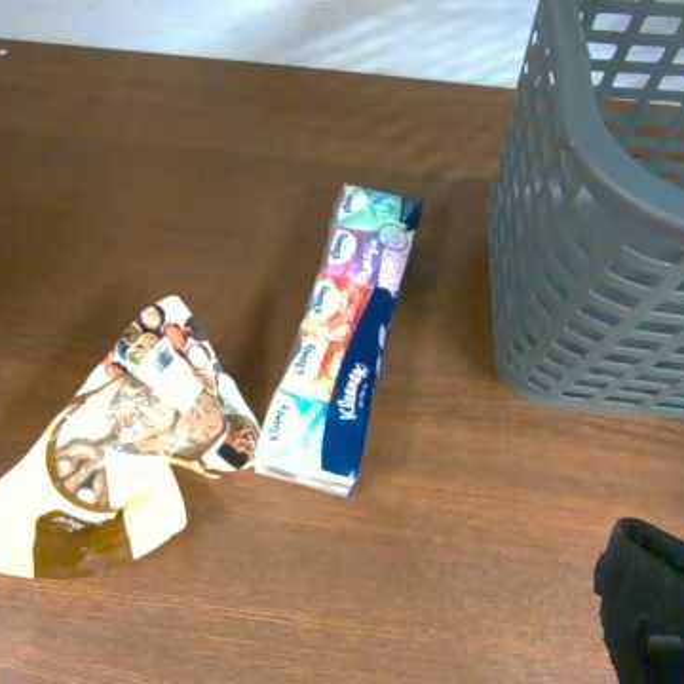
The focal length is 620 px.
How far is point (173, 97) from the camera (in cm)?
68.8
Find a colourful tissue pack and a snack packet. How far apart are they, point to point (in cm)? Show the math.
Colourful tissue pack: pixel (316, 420), depth: about 44.0 cm
Snack packet: pixel (80, 512), depth: about 42.3 cm
Gap across the image: about 17.4 cm
Depth gap = 44.0 - 42.3 = 1.7 cm
Straight-line distance = sqrt(gap across the image^2 + depth gap^2) = sqrt(17.4^2 + 1.7^2) = 17.5 cm
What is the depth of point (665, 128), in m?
0.509
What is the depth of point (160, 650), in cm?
42.1
